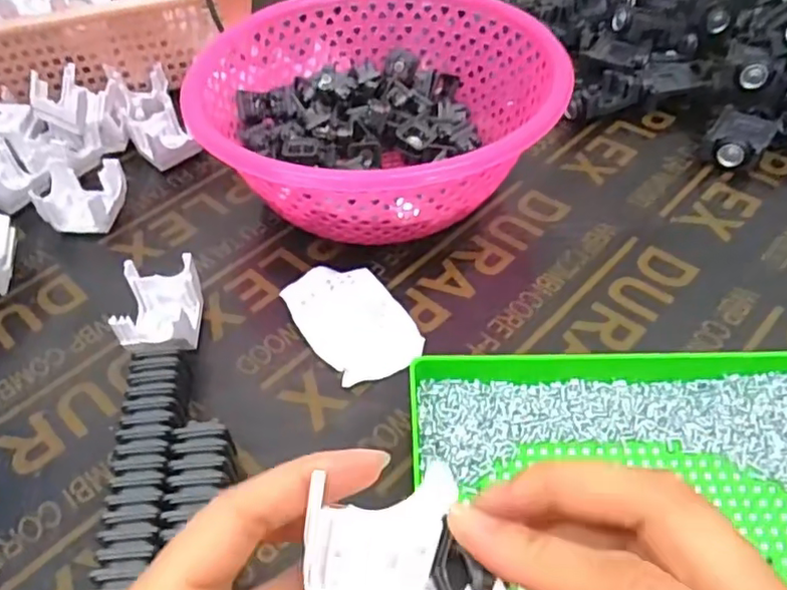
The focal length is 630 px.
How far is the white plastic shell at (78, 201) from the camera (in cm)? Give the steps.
Endpoints: (29, 193), (126, 193)
Real size ≈ 7.5 cm
Size in the image = 126 − 29 = 97 px
Depth = focal length × real size ÷ size in the image = 630 × 7.5 ÷ 97 = 48.7 cm
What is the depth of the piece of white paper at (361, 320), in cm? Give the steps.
Endpoints: (312, 268), (393, 375)
Real size ≈ 8.6 cm
Size in the image = √((393 − 312)² + (375 − 268)²) = 134 px
Depth = focal length × real size ÷ size in the image = 630 × 8.6 ÷ 134 = 40.4 cm
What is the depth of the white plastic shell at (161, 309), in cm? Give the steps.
Endpoints: (184, 252), (184, 350)
Real size ≈ 6.3 cm
Size in the image = 350 − 252 = 98 px
Depth = focal length × real size ÷ size in the image = 630 × 6.3 ÷ 98 = 40.5 cm
